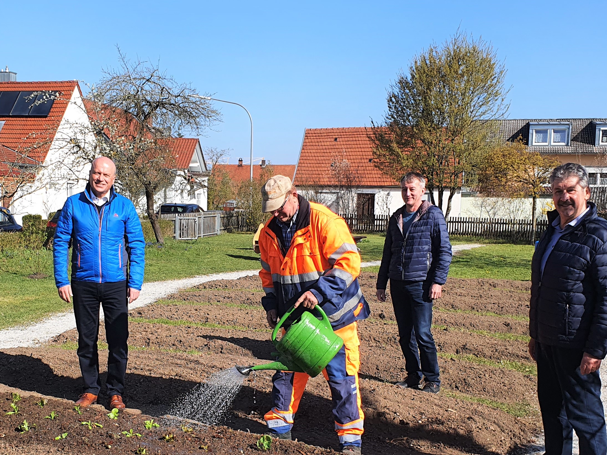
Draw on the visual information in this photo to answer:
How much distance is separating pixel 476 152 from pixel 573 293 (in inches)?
1022

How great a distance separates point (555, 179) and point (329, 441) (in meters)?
2.53

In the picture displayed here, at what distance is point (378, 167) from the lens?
32507 millimetres

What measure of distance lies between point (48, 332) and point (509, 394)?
5879 millimetres

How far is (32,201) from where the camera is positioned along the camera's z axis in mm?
28405

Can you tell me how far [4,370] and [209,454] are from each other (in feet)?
10.2

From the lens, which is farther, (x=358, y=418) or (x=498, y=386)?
(x=498, y=386)

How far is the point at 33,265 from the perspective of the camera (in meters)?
15.3

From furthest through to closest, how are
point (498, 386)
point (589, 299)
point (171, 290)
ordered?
1. point (171, 290)
2. point (498, 386)
3. point (589, 299)

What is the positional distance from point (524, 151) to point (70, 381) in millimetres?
28062

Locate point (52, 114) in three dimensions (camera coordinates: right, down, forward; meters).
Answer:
(-11.98, -5.41, 31.73)

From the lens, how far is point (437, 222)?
653 centimetres

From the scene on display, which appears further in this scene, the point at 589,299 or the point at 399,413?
the point at 399,413

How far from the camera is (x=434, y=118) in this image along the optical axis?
95.9ft

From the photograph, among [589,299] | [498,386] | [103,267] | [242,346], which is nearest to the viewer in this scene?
[589,299]

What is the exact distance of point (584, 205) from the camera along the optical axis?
13.4ft

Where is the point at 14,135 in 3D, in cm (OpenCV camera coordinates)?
(-1347, -427, 3087)

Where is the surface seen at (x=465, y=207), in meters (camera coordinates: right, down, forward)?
(9.45, -1.15, 40.61)

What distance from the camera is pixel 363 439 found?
17.4 feet

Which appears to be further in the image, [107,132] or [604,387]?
[107,132]

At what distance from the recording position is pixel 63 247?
5.48m

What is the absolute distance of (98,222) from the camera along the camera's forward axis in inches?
213

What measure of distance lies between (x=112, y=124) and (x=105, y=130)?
0.34 m
